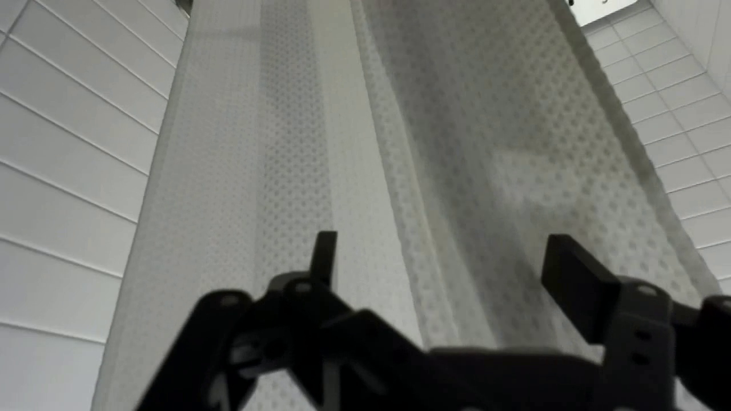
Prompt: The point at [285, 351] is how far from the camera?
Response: 11.4 cm.

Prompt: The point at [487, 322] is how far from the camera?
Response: 16.4 cm.

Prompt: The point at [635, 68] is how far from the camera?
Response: 121.8 cm.

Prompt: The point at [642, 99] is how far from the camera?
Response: 116.4 cm.

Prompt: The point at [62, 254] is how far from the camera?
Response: 47.7 cm.

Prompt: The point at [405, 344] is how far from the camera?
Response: 8.8 cm.

